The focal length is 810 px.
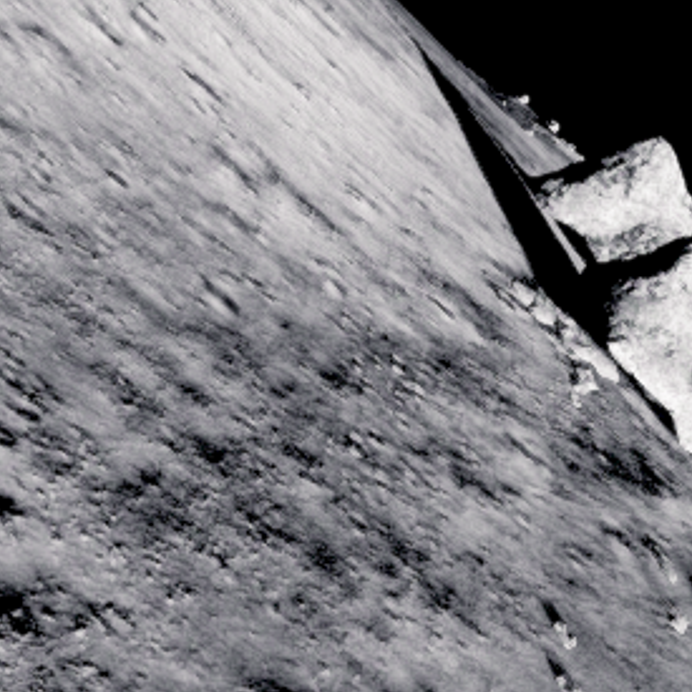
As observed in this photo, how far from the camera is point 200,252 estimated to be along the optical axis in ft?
47.3

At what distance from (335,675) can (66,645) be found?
13.0ft

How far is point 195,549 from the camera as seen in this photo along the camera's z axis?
33.2ft

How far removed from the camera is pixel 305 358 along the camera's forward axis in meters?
15.0

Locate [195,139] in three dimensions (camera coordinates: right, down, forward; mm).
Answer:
(-3286, -4506, 16810)

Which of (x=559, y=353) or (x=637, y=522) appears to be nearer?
(x=637, y=522)

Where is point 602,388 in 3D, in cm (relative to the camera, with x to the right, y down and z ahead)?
(788, 116, 2665)

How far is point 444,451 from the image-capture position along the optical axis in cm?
1684

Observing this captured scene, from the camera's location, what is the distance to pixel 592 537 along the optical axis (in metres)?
19.3

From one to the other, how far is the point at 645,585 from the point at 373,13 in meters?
27.1

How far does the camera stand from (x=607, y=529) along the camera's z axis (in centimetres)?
2014

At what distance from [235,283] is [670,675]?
11.6m

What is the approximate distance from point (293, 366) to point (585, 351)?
48.7 ft

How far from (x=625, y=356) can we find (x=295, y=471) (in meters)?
16.8

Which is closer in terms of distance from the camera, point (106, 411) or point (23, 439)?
point (23, 439)

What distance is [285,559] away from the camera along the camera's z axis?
11.4 m

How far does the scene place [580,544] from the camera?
18.6 metres

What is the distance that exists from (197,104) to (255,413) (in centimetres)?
846

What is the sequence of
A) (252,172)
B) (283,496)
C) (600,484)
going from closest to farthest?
1. (283,496)
2. (252,172)
3. (600,484)

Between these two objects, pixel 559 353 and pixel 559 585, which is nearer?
pixel 559 585

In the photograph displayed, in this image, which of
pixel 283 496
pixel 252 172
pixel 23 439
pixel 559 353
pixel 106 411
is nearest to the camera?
pixel 23 439

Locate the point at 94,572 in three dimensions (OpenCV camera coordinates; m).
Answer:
(-2.72, 2.39, 8.69)

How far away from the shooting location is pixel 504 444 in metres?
19.1
